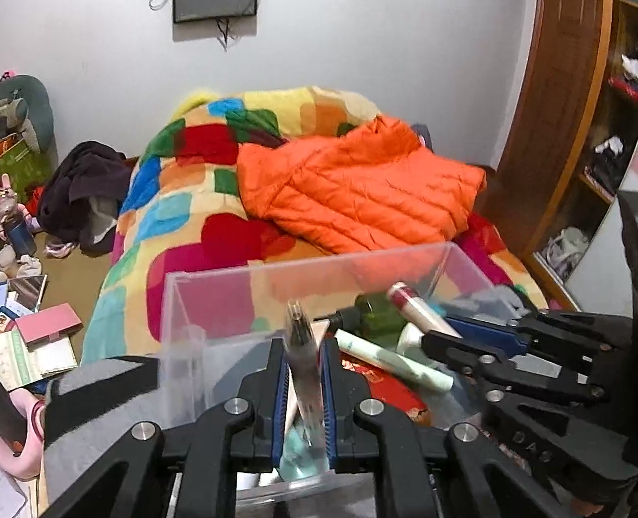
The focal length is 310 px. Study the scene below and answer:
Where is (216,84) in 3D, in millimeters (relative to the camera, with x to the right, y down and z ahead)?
(-518, -909, 1328)

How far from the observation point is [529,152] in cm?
176.5

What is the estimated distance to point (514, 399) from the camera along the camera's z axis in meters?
0.10

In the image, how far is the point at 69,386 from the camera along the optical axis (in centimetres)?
17.9

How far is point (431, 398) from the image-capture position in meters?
0.22

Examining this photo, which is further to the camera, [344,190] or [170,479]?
[344,190]

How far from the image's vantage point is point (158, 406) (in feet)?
0.62

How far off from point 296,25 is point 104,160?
3.822 feet

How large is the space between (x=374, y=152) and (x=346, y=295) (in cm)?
43.0

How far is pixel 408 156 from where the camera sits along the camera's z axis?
25.33 inches

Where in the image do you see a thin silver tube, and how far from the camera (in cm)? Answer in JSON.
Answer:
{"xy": [301, 348], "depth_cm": 9.7}

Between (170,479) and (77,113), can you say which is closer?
(170,479)

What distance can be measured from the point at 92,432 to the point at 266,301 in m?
0.19

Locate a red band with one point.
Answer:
[402, 293]

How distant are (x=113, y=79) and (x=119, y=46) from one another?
0.18m

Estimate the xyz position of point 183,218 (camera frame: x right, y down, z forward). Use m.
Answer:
(-0.250, -0.076, 0.524)

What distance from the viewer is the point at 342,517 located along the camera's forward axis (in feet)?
0.47

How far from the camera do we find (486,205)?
1919 millimetres

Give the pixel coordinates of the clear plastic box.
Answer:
[208, 307]

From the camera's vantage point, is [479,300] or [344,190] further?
[344,190]
